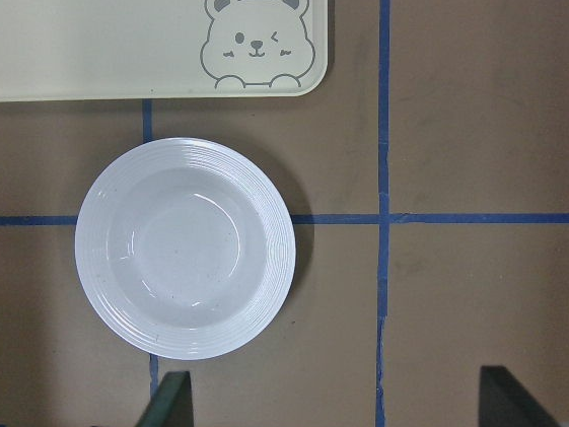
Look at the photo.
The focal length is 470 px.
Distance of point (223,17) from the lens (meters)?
0.472
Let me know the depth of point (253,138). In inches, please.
19.0
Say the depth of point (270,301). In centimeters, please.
47.3
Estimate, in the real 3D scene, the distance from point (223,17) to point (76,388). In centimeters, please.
43.2
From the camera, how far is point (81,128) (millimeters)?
502
